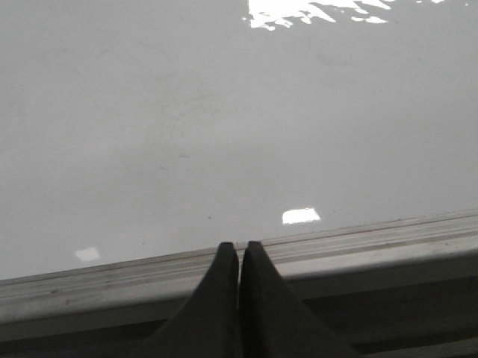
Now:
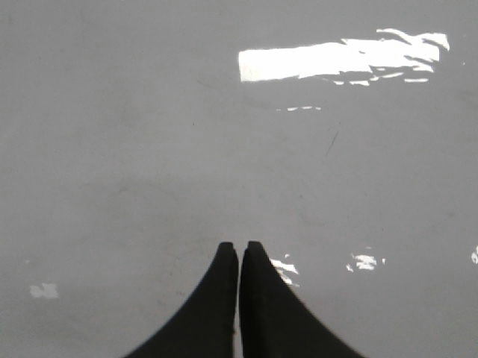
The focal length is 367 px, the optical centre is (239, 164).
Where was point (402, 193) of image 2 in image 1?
[443, 14]
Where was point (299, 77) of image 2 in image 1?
out of view
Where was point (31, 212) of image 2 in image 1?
[9, 88]
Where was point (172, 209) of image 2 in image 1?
[166, 69]
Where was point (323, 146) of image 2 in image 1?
out of view
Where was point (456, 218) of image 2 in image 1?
out of view
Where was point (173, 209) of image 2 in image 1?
[167, 68]
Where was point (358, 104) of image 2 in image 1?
out of view
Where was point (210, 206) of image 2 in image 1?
[210, 59]
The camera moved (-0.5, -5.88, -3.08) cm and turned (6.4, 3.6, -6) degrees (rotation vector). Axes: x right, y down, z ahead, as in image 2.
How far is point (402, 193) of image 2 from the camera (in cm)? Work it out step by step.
In image 1: (443, 14)
Lens distortion: small
Corrected for the turn = (443, 14) rotated by (-6.4, -3.6, 6) degrees = (419, 83)
Disparity in y = 83 − 193 = -110 px
Pixels from centre = 83 − 164 = -81 px
Depth = (focal length × move down − pixels from centre × move ahead) ÷ disparity = (367 × (-5.88) − (-81) × (-3.08)) ÷ (-110) = (-2157.96 − 249.48) ÷ (-110) = -2407.44 ÷ (-110) = 21.9 cm
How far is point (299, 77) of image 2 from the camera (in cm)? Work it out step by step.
In image 1: out of view, so can't triangulate
Estimated depth ≈ 23.6 cm
